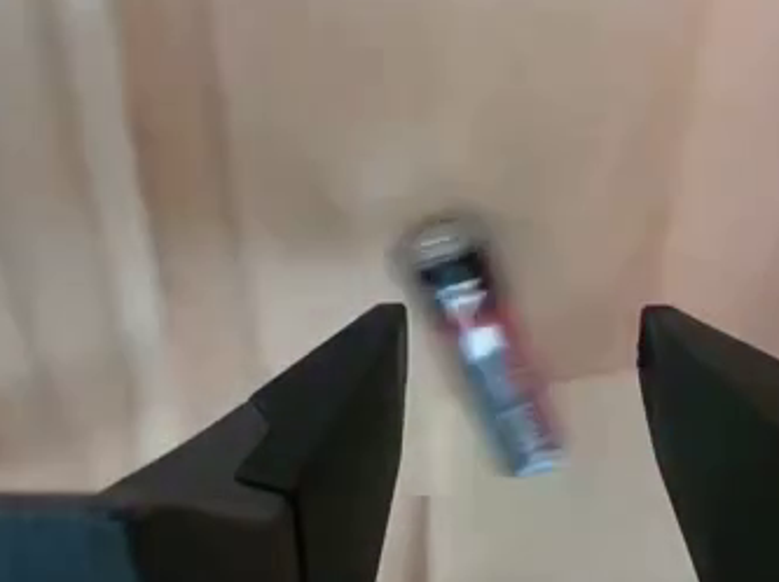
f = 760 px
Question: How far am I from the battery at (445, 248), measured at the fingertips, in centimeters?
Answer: 3.6

